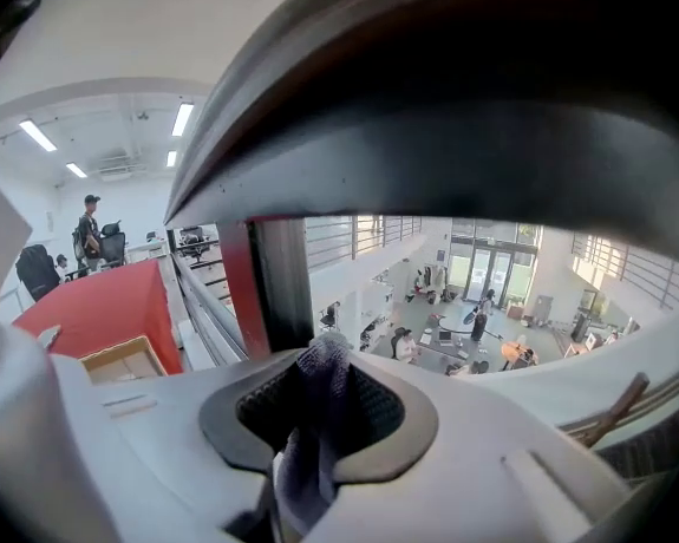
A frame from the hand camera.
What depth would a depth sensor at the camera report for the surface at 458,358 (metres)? Roughly 3.13 m
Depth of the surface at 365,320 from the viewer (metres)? Roughly 3.81 m
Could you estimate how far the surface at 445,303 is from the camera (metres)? Roughly 6.28 m
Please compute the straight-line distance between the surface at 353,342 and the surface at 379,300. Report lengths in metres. Roughly 1.34 m
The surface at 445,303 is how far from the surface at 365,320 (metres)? Roughly 4.27 m
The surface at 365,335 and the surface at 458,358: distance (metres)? Roughly 2.05 m
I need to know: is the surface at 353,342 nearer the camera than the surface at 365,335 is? Yes
